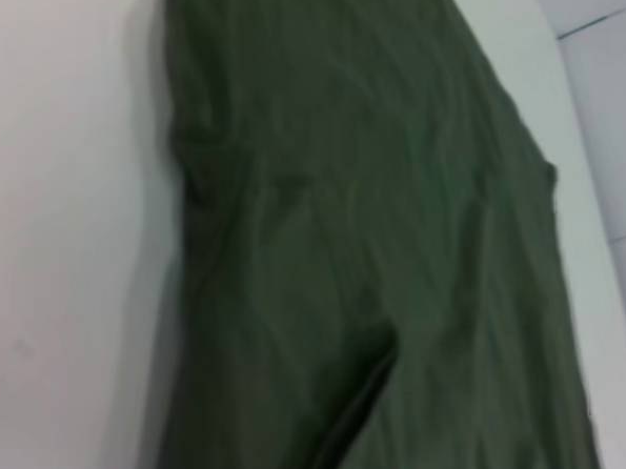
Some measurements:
Point (67, 317) lies at roughly 169 millimetres from the camera.
The scene depth at point (349, 235) is 302 millimetres.
Looking at point (524, 338) and point (87, 249), the one further back is point (524, 338).
From where the picture was taken, point (94, 322) is about 175 millimetres away.
Measured from the camera, point (515, 211) sits behind point (308, 273) by 266 millimetres.
From point (515, 211) to point (67, 317) it is 426 millimetres.
